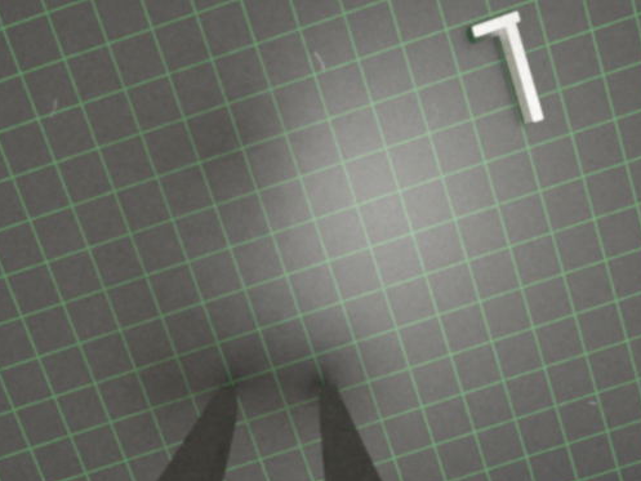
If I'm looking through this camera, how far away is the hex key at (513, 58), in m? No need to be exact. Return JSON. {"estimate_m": 0.14}
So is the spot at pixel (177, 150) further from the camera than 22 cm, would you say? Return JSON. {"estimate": false}
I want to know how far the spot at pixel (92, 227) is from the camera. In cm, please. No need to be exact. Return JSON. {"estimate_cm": 14}
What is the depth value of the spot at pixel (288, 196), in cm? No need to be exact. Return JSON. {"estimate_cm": 15}
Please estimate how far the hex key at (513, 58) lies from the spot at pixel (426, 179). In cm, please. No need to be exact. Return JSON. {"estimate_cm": 5}
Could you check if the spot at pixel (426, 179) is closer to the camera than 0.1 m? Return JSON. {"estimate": false}
